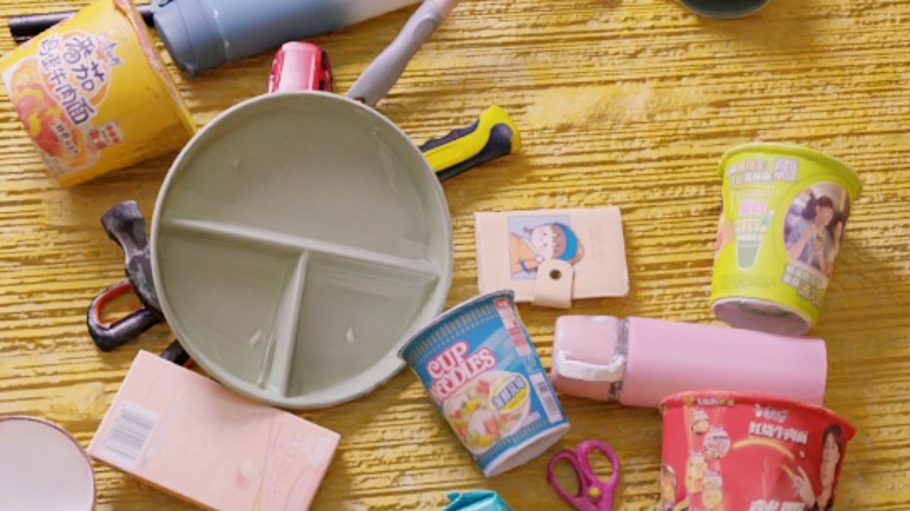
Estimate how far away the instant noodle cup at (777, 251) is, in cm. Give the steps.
Edge pixels: (785, 144), (786, 335)
Physical span across the line of sight ≈ 14.5 cm
Apparent span = √((786 − 785)² + (335 − 144)²) = 191 px
Focal length ≈ 1530 px
Depth = focal length × physical span / apparent span = 1530 × 14.5 / 191 = 116.2 cm
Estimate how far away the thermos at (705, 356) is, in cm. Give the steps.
Edge pixels: (552, 357), (827, 369)
Physical span across the line of sight ≈ 20.1 cm
Apparent span = √((827 − 552)² + (369 − 357)²) = 275 px
Depth = focal length × physical span / apparent span = 1530 × 20.1 / 275 = 111.8 cm
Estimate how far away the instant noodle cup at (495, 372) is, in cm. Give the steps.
Edge pixels: (445, 311), (540, 454)
Physical span across the line of sight ≈ 12.3 cm
Apparent span = √((540 − 445)² + (454 − 311)²) = 172 px
Depth = focal length × physical span / apparent span = 1530 × 12.3 / 172 = 109.4 cm
